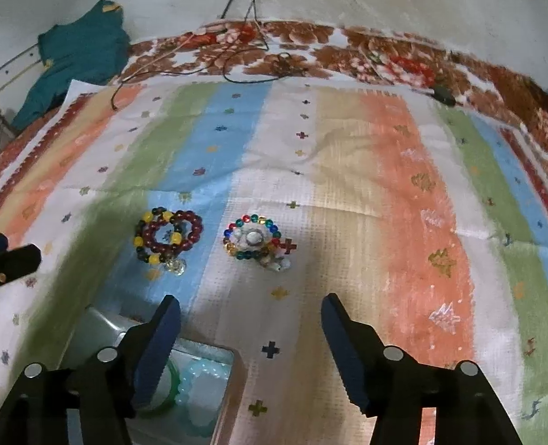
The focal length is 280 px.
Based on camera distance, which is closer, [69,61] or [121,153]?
[121,153]

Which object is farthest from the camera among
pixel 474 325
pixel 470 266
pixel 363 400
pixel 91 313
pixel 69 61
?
pixel 69 61

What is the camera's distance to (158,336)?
86 millimetres

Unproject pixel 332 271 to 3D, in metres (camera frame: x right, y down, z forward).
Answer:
(0.061, 0.050, 0.279)

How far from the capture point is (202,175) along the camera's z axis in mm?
380

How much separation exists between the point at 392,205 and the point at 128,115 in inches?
21.71

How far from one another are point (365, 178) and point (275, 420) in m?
0.313

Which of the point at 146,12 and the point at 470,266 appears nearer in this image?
the point at 470,266

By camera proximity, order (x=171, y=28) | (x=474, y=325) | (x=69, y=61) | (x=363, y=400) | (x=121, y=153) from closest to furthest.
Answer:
(x=363, y=400), (x=474, y=325), (x=121, y=153), (x=69, y=61), (x=171, y=28)

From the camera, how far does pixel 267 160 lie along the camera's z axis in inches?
15.43

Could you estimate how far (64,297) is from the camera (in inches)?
9.81

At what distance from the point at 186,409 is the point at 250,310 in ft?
0.374

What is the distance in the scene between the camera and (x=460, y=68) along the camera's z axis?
61.3cm

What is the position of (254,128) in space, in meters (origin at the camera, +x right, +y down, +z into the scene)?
(-0.032, -0.163, 0.453)

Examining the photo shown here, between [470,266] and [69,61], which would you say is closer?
[470,266]

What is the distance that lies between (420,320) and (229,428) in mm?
209

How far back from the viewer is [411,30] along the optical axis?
668 millimetres

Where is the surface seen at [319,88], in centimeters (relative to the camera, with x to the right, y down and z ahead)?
(10.6, -30.0, 55.8)

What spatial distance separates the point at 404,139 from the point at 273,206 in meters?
0.286

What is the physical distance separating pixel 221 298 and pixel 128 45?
103.6 centimetres

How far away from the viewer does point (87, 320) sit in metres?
0.186

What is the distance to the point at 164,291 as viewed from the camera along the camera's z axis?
26.9 centimetres

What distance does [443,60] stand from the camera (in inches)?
25.14
